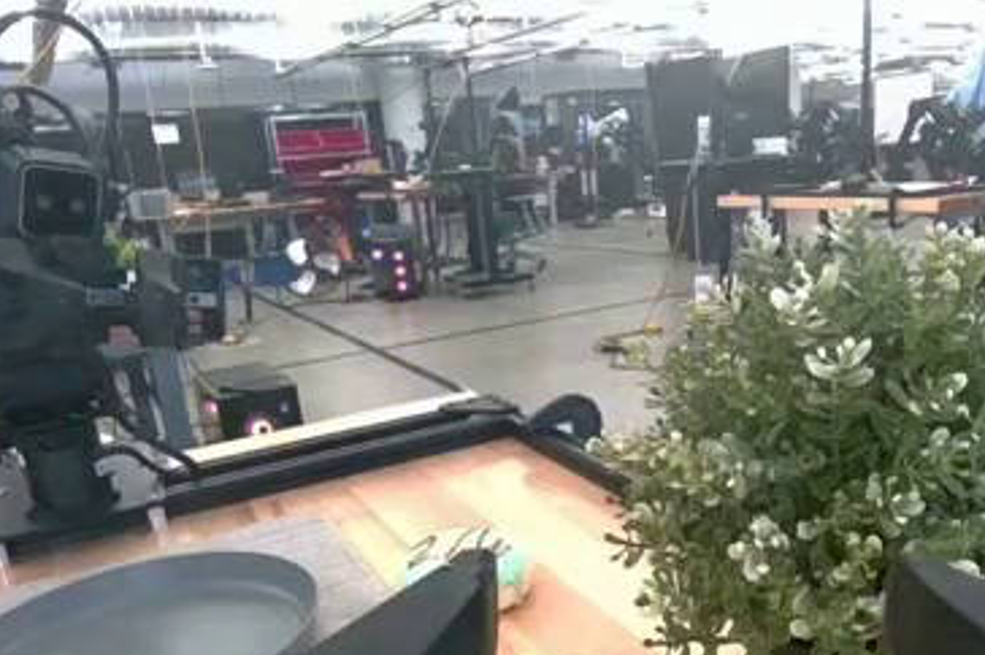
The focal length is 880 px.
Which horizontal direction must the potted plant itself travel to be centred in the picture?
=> left
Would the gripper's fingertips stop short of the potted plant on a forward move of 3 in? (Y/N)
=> Y
